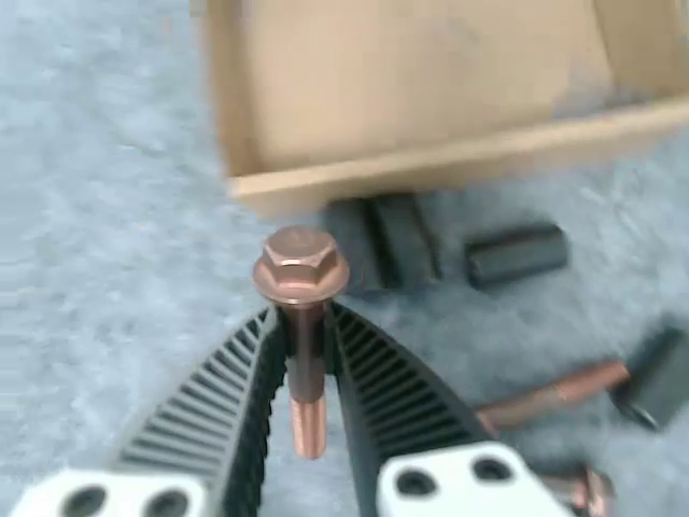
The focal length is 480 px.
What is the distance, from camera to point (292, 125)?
198 millimetres

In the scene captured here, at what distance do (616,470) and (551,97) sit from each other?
140mm

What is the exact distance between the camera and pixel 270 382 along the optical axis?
111 millimetres

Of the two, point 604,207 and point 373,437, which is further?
point 604,207

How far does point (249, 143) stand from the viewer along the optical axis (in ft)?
0.647

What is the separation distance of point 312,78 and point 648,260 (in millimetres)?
146

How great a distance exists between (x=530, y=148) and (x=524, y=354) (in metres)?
0.074

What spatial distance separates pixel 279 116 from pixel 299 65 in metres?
0.023

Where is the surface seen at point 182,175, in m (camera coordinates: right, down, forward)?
(-0.066, -0.036, 0.202)

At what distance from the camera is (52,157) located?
0.688 ft

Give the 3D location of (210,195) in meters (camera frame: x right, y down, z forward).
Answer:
(-0.054, -0.027, 0.199)

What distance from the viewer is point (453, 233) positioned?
0.619ft

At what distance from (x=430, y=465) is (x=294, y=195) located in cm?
11.9

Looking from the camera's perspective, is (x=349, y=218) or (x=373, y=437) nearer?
(x=373, y=437)

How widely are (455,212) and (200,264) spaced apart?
4.08 inches

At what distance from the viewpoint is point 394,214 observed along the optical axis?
0.604ft

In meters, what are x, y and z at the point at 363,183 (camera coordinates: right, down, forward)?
(0.007, -0.028, 0.174)

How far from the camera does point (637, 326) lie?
0.580 feet

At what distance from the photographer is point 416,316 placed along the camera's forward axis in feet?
0.608

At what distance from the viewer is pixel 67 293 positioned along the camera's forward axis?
20.1 centimetres
